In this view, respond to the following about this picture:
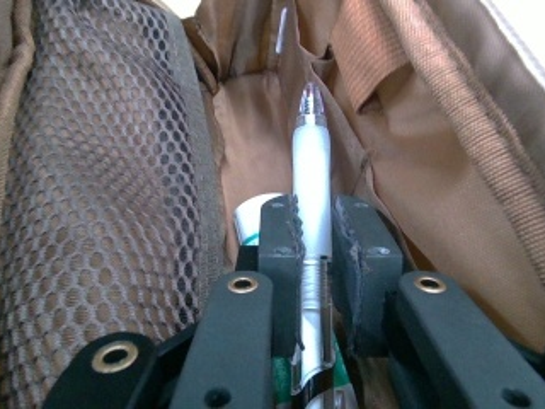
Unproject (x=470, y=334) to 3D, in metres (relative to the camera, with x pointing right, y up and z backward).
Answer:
(0.031, -0.020, -0.057)

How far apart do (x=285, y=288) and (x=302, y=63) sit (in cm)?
9.5

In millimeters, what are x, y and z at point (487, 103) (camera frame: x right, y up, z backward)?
(40, 19, -67)

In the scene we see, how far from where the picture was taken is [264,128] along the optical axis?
0.601 ft

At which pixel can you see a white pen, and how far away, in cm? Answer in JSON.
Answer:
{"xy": [312, 171], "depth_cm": 10.2}

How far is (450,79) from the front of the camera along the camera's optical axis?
0.070 meters

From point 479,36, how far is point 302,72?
8.3 cm

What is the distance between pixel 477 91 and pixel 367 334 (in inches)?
2.09

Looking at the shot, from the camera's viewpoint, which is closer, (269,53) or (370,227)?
(370,227)

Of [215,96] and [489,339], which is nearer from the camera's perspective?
[489,339]

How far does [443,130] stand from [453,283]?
0.032 metres

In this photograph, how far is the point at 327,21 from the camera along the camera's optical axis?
0.114m

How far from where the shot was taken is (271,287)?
70 mm

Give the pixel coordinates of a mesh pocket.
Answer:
(92, 171)

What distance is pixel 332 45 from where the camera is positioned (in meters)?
0.106

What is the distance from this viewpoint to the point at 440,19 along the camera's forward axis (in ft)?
0.236

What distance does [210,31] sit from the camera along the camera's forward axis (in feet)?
0.519

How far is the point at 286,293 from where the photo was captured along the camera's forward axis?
0.077m

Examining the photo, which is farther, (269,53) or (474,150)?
(269,53)
